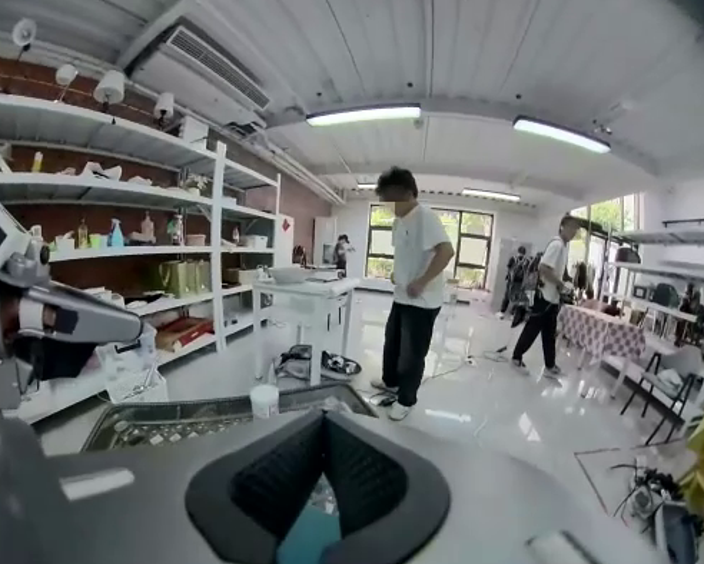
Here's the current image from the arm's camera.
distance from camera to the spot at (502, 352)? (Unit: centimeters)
Estimated at 243.7 cm.
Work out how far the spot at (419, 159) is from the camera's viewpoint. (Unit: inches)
About 147.0 in.
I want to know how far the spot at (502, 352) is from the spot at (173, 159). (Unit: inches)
Approximately 165.3 in.
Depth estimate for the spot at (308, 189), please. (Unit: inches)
It's roughly 186.4 in from the lens.
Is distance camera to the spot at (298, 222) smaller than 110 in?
No
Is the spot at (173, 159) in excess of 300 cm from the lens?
No
